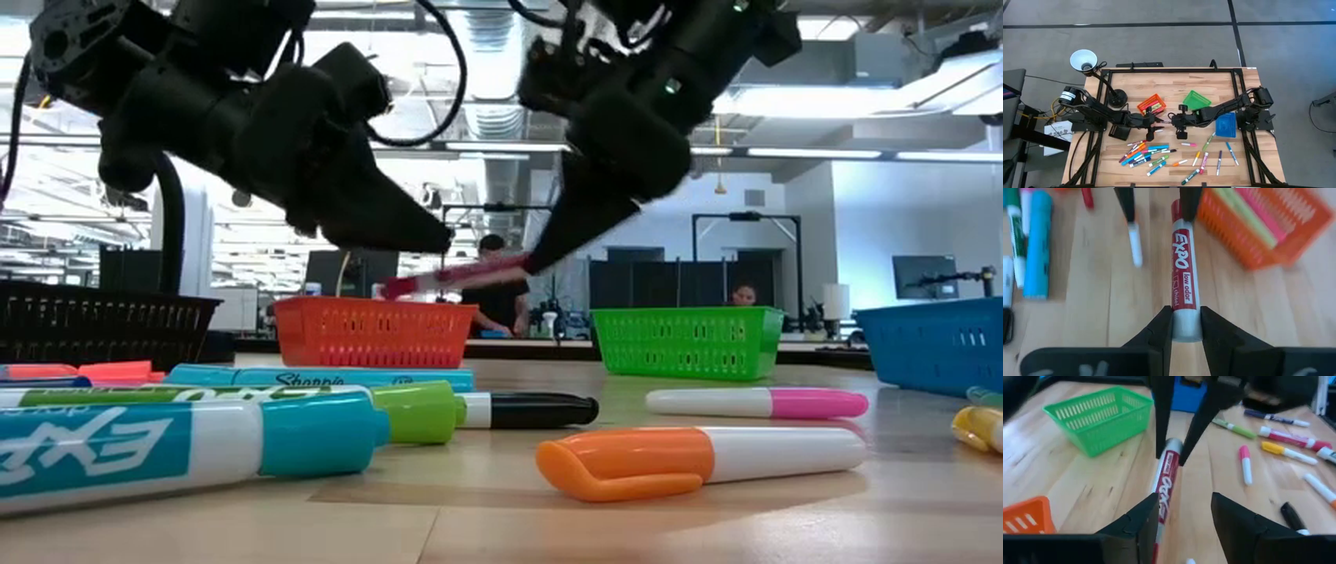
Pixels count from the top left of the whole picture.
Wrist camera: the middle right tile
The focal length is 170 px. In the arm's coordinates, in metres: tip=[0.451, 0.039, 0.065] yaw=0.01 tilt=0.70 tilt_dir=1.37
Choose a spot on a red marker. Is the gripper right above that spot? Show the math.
Red marker: at (1182, 266)
Going straight down, the gripper lands at: (1186, 311)
Gap right in the image ≈ -0.005 m
Gap up in the image ≈ 0.027 m
Image right, in the arm's axes = (cos(yaw), sin(yaw)) = (cos(0.01), sin(0.01)) = (1.000, 0.010)
Image up, in the arm's axes = (-sin(yaw), cos(yaw)) = (-0.010, 1.000)
Move = gap right · image right + gap up · image up = -0.005 · (1.000, 0.010) + 0.027 · (-0.010, 1.000) = (-0.005, 0.027) m
Goal = tip + move = (0.451, 0.039) + (-0.005, 0.027) = (0.446, 0.066) m
Length of the move = √((-0.005)² + 0.027²) = 0.027 m
Lined up (within 0.02 m)? 0.027 ≥ 0.02, so no
